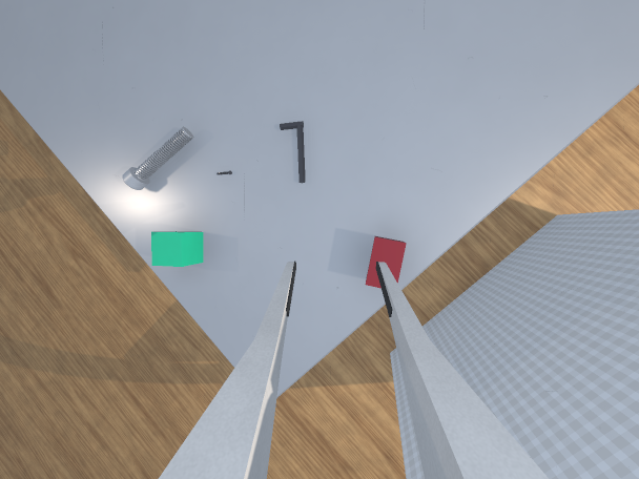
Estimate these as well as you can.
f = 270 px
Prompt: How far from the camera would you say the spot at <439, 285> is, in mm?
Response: 849

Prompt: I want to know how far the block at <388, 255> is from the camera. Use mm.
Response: 255

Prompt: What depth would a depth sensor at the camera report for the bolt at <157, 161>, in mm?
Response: 318

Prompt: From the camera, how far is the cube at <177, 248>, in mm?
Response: 295

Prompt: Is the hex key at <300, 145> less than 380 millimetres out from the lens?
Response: Yep

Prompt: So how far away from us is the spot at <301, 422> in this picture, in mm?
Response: 965

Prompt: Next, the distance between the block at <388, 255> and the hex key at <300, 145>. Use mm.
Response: 153

